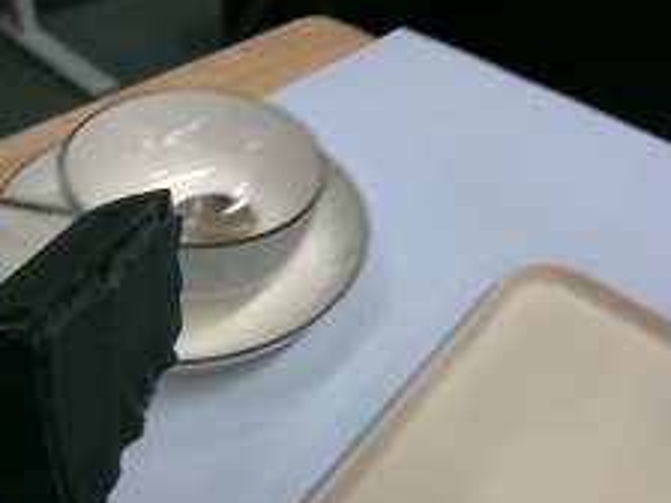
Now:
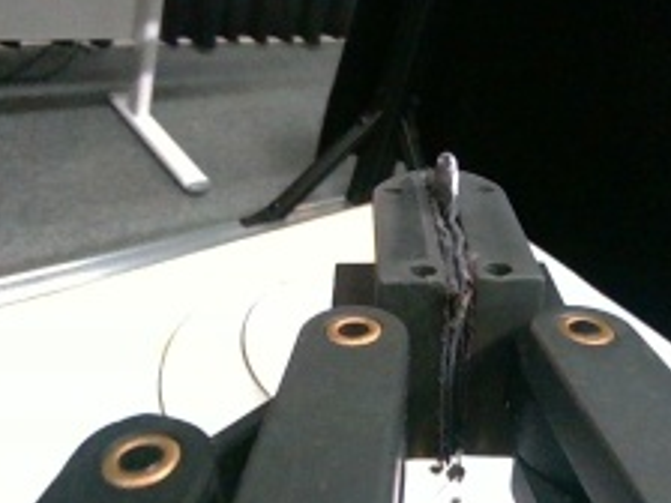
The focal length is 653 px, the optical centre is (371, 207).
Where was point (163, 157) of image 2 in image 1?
[64, 71]
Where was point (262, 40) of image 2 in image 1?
out of view
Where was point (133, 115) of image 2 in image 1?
[19, 33]
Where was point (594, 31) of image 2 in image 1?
out of view
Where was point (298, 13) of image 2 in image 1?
out of view
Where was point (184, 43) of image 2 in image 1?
out of view
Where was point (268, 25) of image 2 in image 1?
out of view
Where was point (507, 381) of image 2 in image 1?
on the gripper
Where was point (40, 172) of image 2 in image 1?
out of view
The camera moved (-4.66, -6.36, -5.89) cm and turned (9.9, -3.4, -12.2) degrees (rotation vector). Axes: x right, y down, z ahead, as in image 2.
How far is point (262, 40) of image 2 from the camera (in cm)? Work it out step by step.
Match in image 1: out of view, so can't triangulate
Depth by eye ~ 265.3 cm
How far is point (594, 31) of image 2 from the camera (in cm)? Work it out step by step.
Match in image 1: out of view, so can't triangulate
Depth by eye ~ 124.1 cm
